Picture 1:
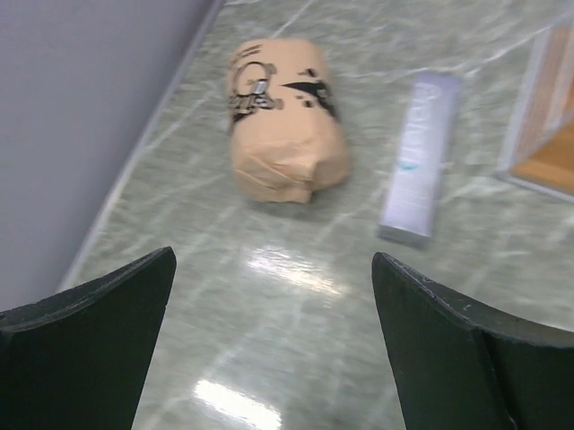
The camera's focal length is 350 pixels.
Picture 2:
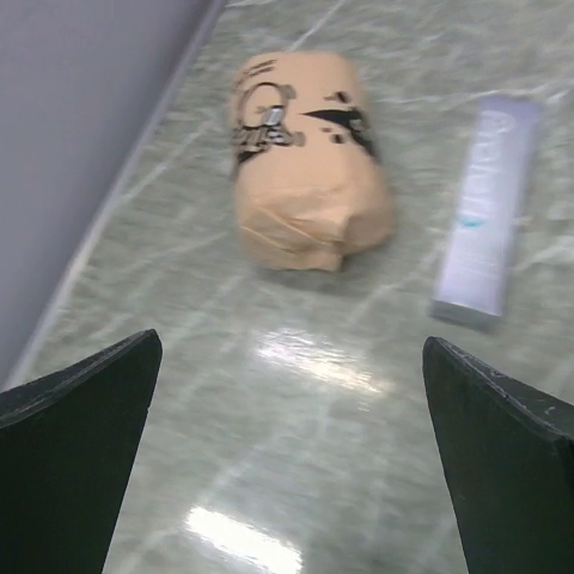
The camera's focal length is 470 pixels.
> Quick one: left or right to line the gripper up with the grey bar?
right
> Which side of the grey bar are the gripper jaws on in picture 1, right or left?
left
